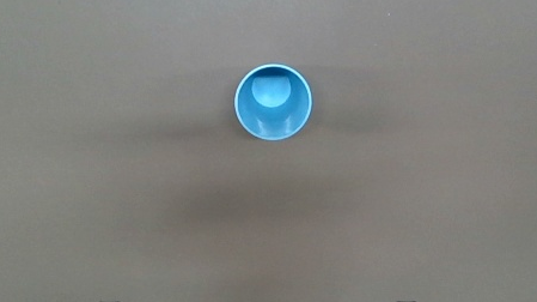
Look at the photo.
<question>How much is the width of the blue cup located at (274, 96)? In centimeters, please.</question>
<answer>8.8</answer>
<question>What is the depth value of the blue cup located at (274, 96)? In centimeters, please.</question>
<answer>57.0</answer>
